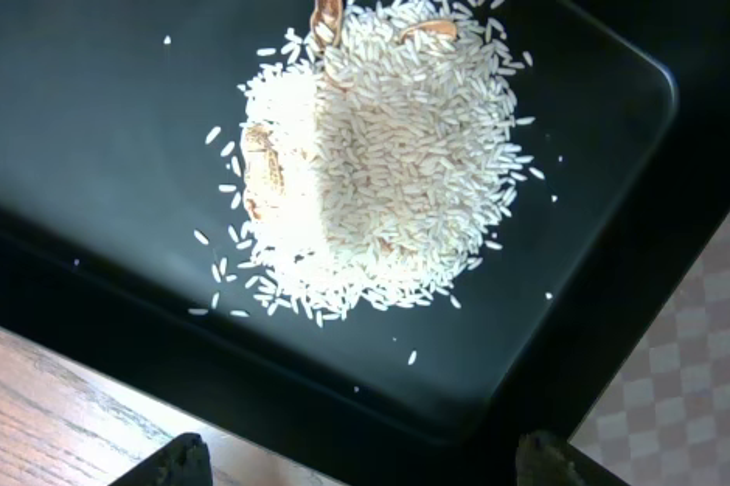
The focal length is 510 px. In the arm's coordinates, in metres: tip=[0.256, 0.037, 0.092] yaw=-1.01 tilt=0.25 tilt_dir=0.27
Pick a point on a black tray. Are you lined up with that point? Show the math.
Black tray: at (41, 168)
Spot straight below the gripper: (339, 312)
Offset right in the picture ≈ -0.105 m
Offset up in the picture ≈ 0.053 m
Picture right, in the arm's axes = (cos(yaw), sin(yaw)) = (cos(-1.01), sin(-1.01)) = (0.532, -0.847)
Picture up, in the arm's axes = (-sin(yaw), cos(yaw)) = (0.847, 0.532)
Move = offset right * picture right + offset up * picture up = -0.105 * (0.532, -0.847) + 0.053 * (0.847, 0.532) = (-0.011, 0.117) m
Goal = tip + move = (0.256, 0.037) + (-0.011, 0.117) = (0.245, 0.154) m
Length of the move = sqrt((-0.011)^2 + 0.117^2) = 0.118 m
Lined up (within 0.02 m)? 0.118 >= 0.02, so no
